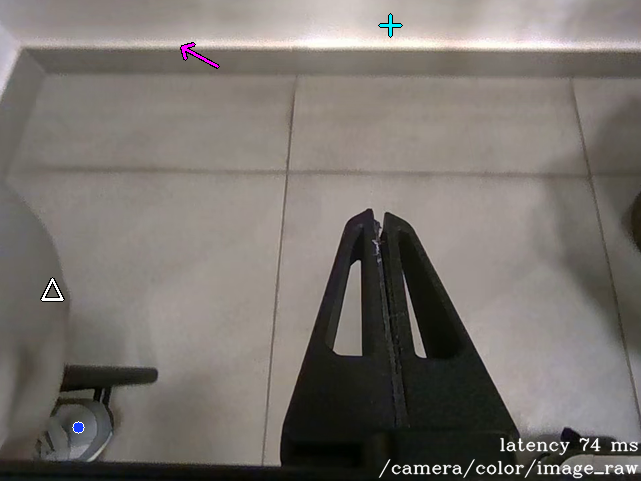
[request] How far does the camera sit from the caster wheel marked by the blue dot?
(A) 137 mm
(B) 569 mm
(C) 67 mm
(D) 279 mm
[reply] (B)
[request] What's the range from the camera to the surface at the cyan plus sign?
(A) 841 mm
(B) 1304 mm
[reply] (A)
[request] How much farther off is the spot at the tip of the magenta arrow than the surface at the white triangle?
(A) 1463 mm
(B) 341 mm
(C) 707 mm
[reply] (C)
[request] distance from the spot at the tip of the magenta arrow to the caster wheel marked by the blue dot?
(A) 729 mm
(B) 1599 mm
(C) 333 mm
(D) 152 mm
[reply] (A)
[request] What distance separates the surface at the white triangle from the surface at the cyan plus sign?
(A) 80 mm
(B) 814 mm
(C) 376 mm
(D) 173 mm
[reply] (B)
